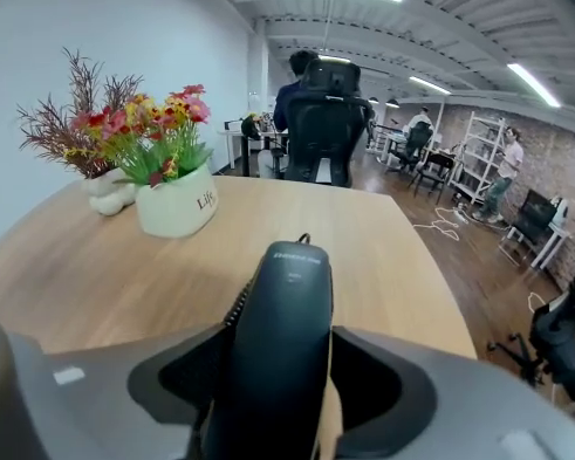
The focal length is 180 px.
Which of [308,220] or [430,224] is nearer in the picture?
[308,220]

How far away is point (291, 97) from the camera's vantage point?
0.829 metres

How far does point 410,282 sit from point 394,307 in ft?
0.162

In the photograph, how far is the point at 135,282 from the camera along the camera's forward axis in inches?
5.98

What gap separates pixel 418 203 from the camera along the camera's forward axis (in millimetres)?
2387

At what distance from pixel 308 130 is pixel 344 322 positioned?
1040 millimetres

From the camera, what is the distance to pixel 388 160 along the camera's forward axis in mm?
4130

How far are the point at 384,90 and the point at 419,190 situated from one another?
15.046 ft

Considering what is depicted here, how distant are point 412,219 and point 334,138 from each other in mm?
1659

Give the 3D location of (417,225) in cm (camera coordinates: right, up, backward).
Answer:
(153.7, 7.1, -185.4)

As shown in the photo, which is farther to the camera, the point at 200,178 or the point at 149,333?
the point at 200,178

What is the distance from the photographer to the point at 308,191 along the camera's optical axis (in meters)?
0.358

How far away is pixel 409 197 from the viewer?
253.6 cm

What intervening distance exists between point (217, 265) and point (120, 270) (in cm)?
12.8

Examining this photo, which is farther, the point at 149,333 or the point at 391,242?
the point at 391,242

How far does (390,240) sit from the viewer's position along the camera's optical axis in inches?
9.95

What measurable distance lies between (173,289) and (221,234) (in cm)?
9.8

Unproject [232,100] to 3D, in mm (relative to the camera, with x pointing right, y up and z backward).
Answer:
(-917, 2269, -2617)

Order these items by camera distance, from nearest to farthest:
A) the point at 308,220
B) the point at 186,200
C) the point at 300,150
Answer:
the point at 186,200, the point at 308,220, the point at 300,150

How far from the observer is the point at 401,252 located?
23.2cm

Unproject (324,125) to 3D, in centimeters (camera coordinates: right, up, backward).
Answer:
(21.5, 58.9, -92.2)

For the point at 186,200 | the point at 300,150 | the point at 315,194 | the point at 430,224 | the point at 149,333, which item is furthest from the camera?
the point at 430,224

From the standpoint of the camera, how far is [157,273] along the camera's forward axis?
6.58 inches
